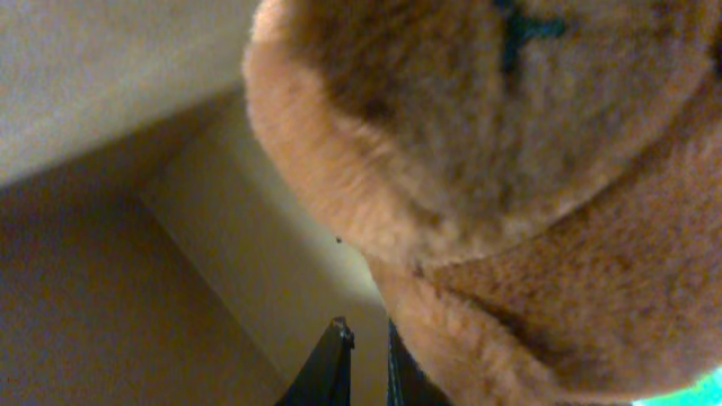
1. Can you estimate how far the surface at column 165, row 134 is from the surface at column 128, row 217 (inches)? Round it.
Looks like 2 in.
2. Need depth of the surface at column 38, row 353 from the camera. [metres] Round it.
It's about 0.10 m away.
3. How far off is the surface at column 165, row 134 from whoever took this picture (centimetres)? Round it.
13 cm from the camera.
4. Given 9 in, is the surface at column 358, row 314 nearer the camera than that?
yep
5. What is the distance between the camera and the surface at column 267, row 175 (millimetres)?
Somewhere near 151 mm.
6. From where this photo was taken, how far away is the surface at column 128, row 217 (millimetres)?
Estimated at 155 mm.
